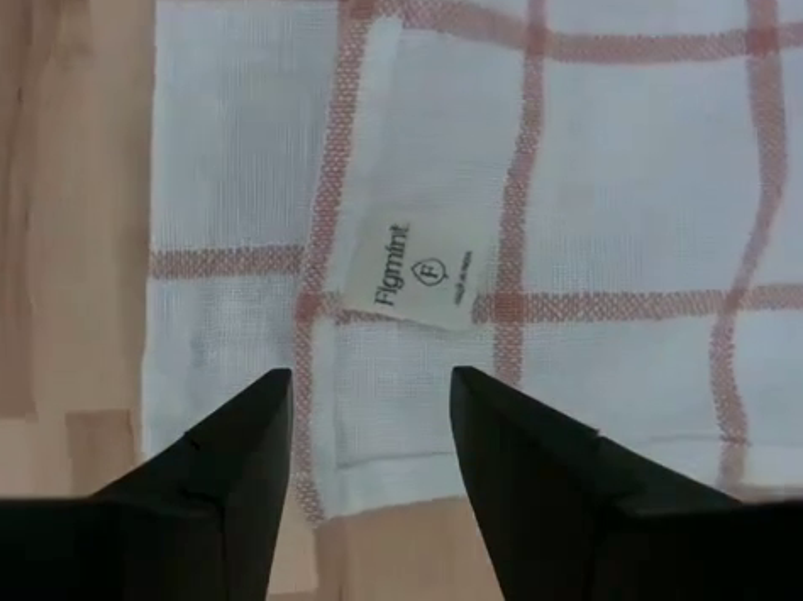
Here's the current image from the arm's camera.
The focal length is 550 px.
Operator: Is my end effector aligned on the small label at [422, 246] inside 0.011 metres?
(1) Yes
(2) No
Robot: 2
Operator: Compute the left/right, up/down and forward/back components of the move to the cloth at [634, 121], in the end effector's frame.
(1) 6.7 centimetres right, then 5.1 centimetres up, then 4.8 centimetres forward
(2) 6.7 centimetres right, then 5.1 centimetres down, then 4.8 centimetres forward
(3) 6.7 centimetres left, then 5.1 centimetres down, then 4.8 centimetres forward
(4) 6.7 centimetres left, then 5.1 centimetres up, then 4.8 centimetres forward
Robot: 1
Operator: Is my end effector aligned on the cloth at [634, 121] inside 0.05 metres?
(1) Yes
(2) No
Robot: 2
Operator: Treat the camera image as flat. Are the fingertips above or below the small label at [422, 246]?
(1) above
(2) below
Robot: 2
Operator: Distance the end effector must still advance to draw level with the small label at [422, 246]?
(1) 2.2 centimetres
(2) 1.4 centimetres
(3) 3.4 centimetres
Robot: 3
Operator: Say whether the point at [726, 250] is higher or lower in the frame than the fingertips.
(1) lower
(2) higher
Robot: 2
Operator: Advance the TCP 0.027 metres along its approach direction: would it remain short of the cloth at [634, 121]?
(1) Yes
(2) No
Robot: 1
